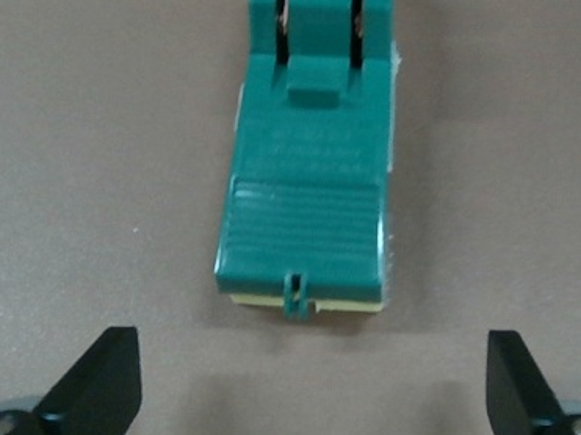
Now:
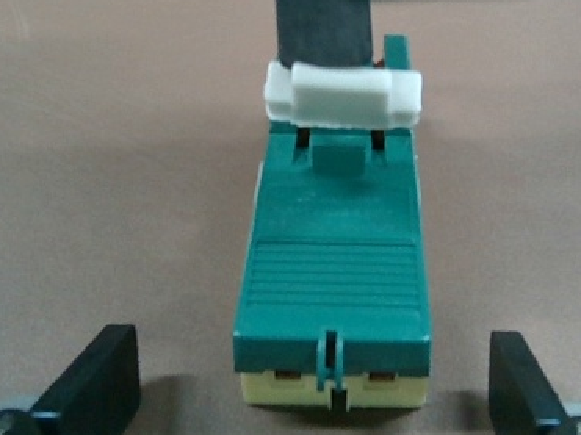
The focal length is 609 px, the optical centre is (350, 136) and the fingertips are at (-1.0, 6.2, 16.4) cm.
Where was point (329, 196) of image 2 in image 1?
[303, 132]
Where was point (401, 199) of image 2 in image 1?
[370, 137]
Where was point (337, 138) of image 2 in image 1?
[314, 62]
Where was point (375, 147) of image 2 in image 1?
[352, 69]
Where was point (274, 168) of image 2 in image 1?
[253, 98]
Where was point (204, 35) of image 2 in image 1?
out of view
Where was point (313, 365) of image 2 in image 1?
[282, 297]
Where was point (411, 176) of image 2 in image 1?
[384, 106]
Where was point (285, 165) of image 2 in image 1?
[264, 94]
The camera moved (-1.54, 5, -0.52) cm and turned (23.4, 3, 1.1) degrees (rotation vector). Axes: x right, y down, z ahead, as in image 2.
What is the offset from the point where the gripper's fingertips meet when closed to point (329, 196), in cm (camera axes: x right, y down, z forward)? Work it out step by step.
Same point in image 1: (303, 132)
Lens distortion: small
Without the rotation = (303, 132) rotated by (-23.4, -3, -1.1) degrees = (267, 397)
Parallax in y = 397 - 196 = 201 px
Pixels from centre = 397 - 136 = 261 px
Depth = (focal length · move down - pixels from centre · move ahead) / parallax = (609 · 5 - 261 · (-0.52)) / 201 = (3045 - (-135.72)) / 201 = 3180.72 / 201 = 15.8 cm
Right of the camera = (x - centre x) · depth / focal length = (329 - 350) · 15.8 / 609 = -0.5 cm
Down from the camera = (y - centre y) · depth / focal length = (196 - 136) · 15.8 / 609 = 1.6 cm
Offset = (right, down, depth) - fingertips = (-0.5, 1.6, 15.8) - (-1.0, 6.2, 16.4) = (0.5, -4.6, -0.6) cm
Between the fingers? no
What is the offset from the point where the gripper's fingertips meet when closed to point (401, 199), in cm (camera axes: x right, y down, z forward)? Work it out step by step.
Same point in image 1: (370, 137)
Lens distortion: small
Without the rotation = (370, 137) rotated by (-23.4, -3, -1.1) degrees = (341, 401)
Parallax in y = 401 - 199 = 202 px
Pixels from centre = 401 - 136 = 265 px
Depth = (focal length · move down - pixels from centre · move ahead) / parallax = (609 · 5 - 265 · (-0.52)) / 202 = (3045 - (-137.8)) / 202 = 3182.8 / 202 = 15.8 cm
Right of the camera = (x - centre x) · depth / focal length = (401 - 350) · 15.8 / 609 = 1.3 cm
Down from the camera = (y - centre y) · depth / focal length = (199 - 136) · 15.8 / 609 = 1.6 cm
Offset = (right, down, depth) - fingertips = (1.3, 1.6, 15.8) - (-1.0, 6.2, 16.4) = (2.3, -4.6, -0.6) cm
Between the fingers? no
